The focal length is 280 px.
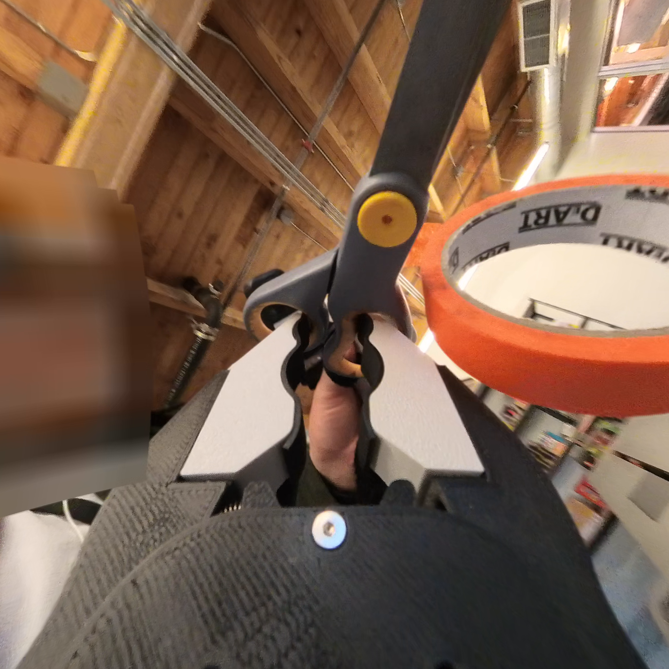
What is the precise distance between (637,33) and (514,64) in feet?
4.107

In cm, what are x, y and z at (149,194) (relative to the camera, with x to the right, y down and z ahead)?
(-130.2, -98.4, 197.4)

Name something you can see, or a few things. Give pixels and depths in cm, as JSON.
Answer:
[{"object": "scissors", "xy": [365, 275], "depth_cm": 10.5}, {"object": "orange tape", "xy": [543, 325], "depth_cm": 8.4}]

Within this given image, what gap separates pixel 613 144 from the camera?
407.3 cm

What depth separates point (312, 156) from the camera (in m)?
2.632

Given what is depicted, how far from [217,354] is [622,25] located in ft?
19.588

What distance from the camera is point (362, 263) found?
0.331 feet

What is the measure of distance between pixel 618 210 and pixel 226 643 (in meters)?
0.186

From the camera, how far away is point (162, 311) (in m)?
2.420

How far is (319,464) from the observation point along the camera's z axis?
0.773ft

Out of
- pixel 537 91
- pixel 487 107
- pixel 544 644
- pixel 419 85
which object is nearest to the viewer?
pixel 544 644

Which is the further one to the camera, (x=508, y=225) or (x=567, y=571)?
(x=508, y=225)

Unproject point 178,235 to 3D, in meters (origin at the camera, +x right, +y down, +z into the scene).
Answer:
(-1.225, -0.777, 2.200)

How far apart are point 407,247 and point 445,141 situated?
3.1 centimetres

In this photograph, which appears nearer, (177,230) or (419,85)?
(419,85)

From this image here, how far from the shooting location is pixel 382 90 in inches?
97.75

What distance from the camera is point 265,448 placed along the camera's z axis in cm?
6.8

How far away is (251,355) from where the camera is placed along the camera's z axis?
10.0 cm
